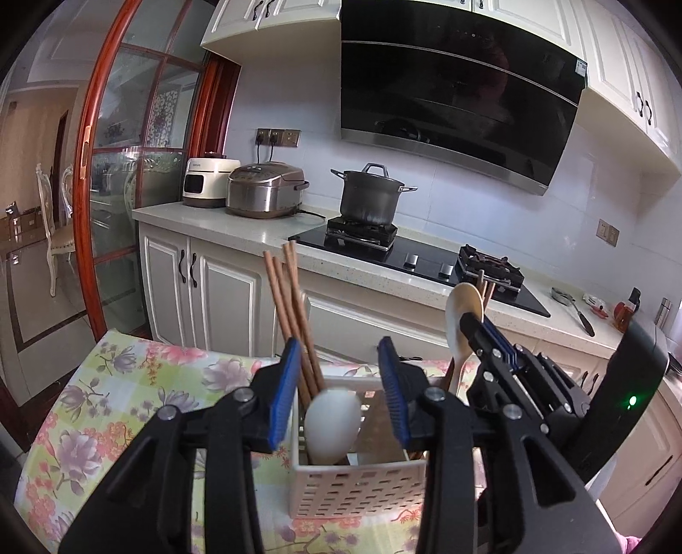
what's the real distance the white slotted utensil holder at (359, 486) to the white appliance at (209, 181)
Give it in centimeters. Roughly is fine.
114
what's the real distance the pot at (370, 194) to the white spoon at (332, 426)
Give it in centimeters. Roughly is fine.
75
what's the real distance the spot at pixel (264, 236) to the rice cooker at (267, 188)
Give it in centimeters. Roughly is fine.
24
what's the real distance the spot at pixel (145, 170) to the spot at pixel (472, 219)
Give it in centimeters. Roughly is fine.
159
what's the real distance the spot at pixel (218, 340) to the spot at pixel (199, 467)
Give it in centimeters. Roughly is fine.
77
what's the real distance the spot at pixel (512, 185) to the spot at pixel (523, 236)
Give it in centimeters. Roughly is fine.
24
